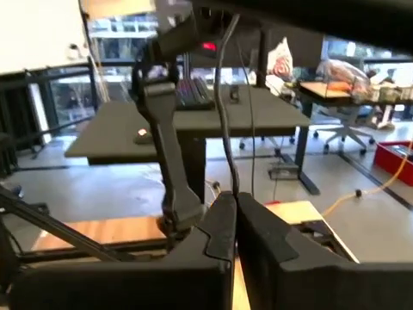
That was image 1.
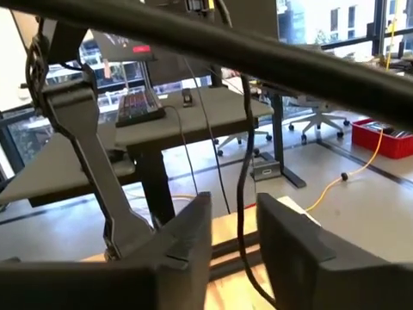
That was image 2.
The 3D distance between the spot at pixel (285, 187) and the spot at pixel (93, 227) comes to 152.4 centimeters.
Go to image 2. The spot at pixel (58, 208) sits 246.4 centimeters from the camera.
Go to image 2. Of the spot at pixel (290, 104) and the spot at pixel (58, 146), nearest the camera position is the spot at pixel (58, 146).
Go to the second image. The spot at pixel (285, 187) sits 222.1 centimeters from the camera.
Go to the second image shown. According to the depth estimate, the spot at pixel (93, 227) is 211.7 centimeters from the camera.
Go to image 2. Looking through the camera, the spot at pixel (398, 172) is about 216.6 centimeters away.
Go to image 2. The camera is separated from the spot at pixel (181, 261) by 5.8 centimeters.
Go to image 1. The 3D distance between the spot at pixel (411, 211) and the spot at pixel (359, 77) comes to 108.7 centimeters.
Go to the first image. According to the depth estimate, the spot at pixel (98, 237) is 71.0 centimeters from the camera.
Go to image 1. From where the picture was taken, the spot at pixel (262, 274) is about 7.0 centimeters away.
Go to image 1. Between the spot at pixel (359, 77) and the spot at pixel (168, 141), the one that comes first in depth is the spot at pixel (168, 141).
